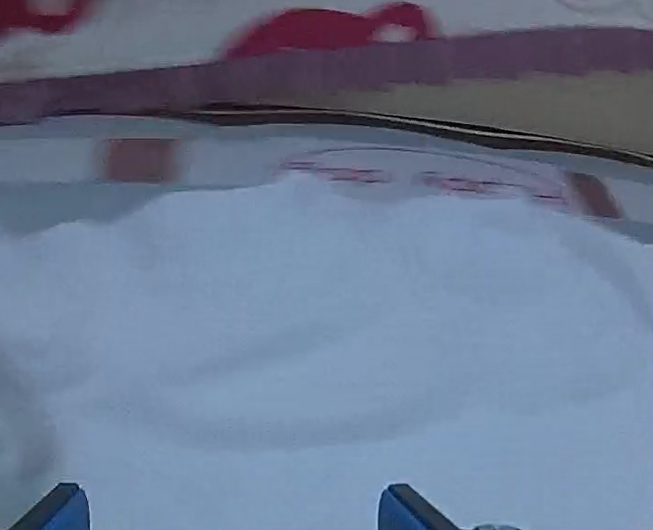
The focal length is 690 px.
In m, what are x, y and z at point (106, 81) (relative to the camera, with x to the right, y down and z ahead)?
(-0.197, -0.173, 0.602)

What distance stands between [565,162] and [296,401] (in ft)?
1.404

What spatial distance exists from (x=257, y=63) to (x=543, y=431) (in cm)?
39.9

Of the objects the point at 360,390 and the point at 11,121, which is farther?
the point at 11,121

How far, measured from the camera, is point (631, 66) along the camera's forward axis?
24.68 inches

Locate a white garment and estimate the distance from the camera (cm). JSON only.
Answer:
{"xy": [312, 338], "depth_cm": 43.8}

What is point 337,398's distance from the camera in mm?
407

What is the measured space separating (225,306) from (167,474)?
12.5 cm

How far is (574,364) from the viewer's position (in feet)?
1.512

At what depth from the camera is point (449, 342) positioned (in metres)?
0.455

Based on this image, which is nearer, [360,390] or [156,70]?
[360,390]

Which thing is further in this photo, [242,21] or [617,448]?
[242,21]

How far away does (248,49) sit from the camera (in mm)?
605

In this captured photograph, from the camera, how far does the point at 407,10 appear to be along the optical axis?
59.4 cm

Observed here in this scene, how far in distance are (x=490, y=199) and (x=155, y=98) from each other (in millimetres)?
314

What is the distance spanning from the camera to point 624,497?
38.3 centimetres

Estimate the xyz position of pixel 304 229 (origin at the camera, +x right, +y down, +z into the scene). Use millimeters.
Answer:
(-16, -26, 504)

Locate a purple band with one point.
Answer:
[497, 60]

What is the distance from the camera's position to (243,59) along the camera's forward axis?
2.002ft
